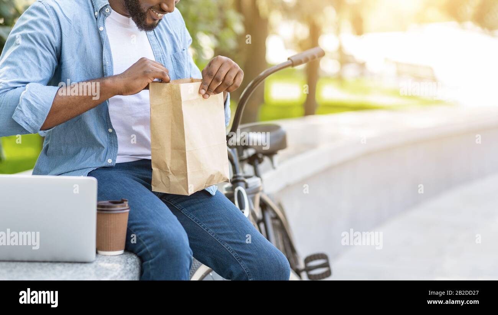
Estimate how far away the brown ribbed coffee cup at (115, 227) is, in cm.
163.5
